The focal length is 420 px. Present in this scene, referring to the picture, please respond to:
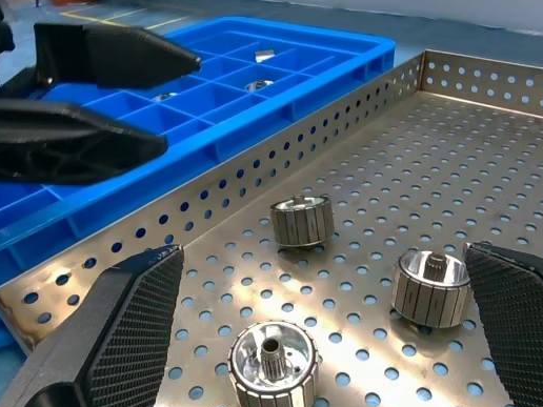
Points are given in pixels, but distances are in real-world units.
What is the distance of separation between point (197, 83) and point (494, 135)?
0.926 ft

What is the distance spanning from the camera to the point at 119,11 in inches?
35.51

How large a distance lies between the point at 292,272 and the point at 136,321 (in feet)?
0.583

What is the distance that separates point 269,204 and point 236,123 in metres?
0.063

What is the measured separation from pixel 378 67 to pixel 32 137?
325 mm

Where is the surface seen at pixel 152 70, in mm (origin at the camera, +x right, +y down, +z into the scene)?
(-57, -64, 201)

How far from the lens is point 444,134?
14.35 inches

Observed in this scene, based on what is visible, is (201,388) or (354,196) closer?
(201,388)

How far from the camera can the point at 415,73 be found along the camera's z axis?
1.393 ft

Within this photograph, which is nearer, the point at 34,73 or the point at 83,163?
the point at 83,163

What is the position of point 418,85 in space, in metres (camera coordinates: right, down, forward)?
(0.155, -0.124, 0.438)

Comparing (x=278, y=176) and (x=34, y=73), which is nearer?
(x=34, y=73)

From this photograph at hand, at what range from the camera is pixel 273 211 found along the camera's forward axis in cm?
25.4

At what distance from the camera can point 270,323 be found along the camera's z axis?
0.601ft

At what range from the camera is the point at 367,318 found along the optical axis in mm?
214

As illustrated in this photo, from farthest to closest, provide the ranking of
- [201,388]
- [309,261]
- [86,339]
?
[309,261]
[201,388]
[86,339]

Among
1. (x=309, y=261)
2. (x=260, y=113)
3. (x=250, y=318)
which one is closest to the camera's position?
(x=250, y=318)

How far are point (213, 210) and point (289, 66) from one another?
0.241 meters

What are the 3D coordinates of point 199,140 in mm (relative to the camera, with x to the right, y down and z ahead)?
(-45, -39, 261)

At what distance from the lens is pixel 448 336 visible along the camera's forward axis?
7.90 inches

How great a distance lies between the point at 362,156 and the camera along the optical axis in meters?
0.346

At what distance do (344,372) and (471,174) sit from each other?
197 mm

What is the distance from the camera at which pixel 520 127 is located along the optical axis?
36.5 centimetres
